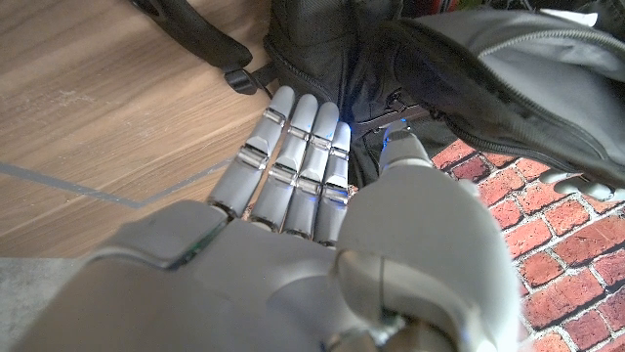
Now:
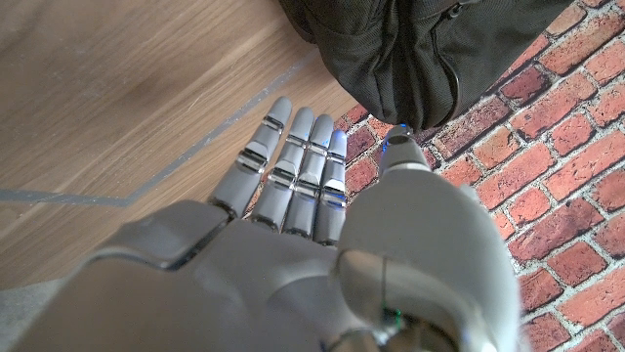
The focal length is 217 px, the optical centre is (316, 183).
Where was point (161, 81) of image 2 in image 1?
[187, 131]
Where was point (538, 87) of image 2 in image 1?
[480, 173]
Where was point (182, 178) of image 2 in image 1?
[184, 194]
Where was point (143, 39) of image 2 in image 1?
[183, 110]
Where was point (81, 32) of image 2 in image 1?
[150, 105]
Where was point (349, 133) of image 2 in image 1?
hidden
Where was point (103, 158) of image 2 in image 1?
[134, 172]
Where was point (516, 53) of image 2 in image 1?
[433, 151]
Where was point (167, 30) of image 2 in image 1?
[198, 107]
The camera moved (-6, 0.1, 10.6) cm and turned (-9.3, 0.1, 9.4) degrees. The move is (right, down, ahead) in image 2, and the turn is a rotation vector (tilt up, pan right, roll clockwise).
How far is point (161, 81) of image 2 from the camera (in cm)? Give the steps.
In image 1: (187, 131)
Lens distortion: small, but non-square pixels can throw off triangulation
Depth ≈ 22.4 cm
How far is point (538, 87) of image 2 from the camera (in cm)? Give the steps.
In image 1: (480, 173)
Lens distortion: small, but non-square pixels can throw off triangulation
Depth ≈ 50.2 cm
